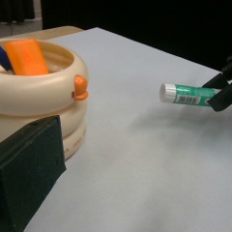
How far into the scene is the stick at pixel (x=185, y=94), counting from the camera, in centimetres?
Approx. 26.7 centimetres.
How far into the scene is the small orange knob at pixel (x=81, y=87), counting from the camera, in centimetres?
Approx. 17.9 centimetres.
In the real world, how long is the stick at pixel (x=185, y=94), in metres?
Approx. 0.069 metres.
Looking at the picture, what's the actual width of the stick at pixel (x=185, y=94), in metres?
Approx. 0.024 metres.
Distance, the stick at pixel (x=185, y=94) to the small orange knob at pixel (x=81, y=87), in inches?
Approx. 5.4 inches.
